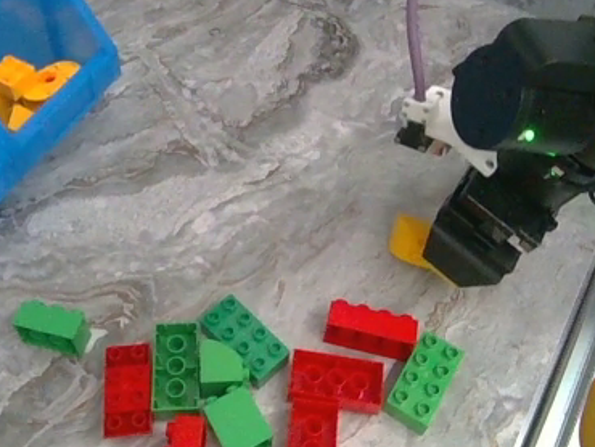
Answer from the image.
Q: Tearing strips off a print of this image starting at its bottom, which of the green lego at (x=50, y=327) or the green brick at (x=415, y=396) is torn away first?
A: the green brick
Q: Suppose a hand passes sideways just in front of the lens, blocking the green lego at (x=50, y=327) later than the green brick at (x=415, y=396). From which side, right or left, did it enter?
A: right
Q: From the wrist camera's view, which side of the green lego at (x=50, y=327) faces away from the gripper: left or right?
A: left
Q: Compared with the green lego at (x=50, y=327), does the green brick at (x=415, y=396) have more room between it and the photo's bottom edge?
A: no
